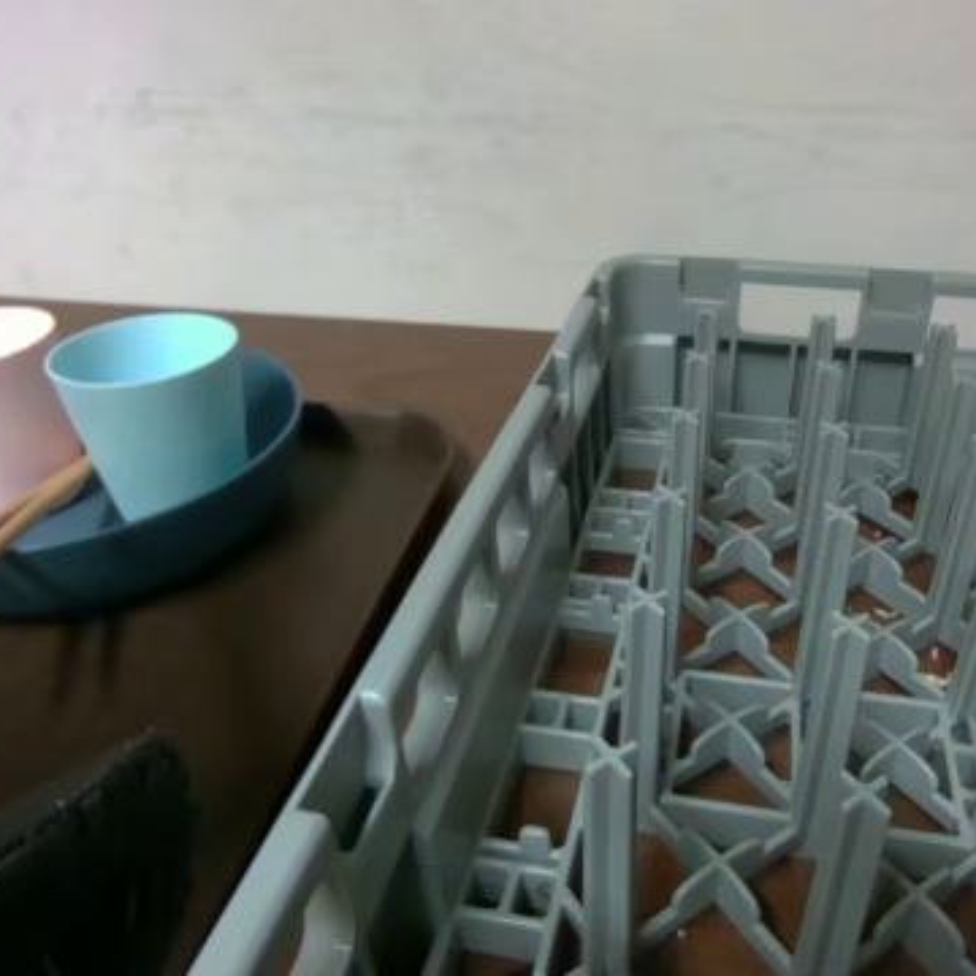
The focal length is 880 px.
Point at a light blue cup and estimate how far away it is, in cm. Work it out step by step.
Position in the image: (153, 462)
Edge pixels: (84, 441), (240, 363)
Size in the image = √((240 − 84)² + (441 − 363)²) = 174 px
Real size ≈ 6.9 cm
Distance = focal length × real size ÷ size in the image = 880 × 6.9 ÷ 174 = 34.9 cm
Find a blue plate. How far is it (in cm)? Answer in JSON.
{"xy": [90, 559], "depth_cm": 33.6}
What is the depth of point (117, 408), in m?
0.348
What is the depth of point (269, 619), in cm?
35.7
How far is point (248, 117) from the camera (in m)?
0.576
